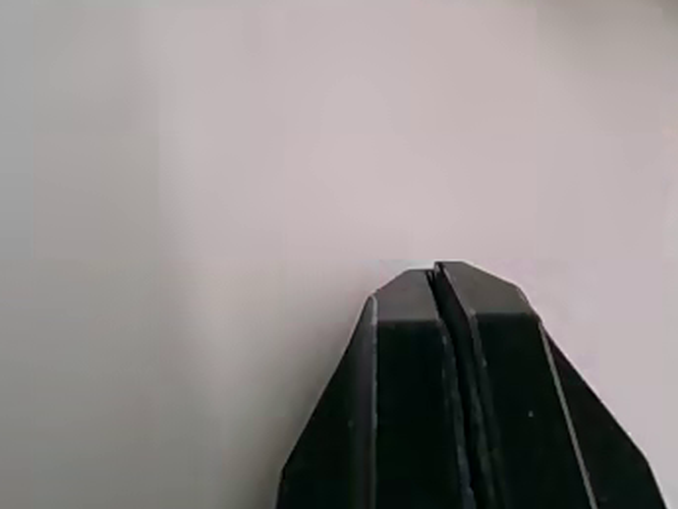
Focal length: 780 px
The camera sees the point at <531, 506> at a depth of 58 millimetres.
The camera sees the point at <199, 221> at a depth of 109 millimetres.
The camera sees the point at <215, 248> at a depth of 107 millimetres.
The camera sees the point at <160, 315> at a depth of 102 millimetres.
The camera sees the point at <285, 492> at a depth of 63 millimetres.
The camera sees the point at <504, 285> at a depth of 82 millimetres.
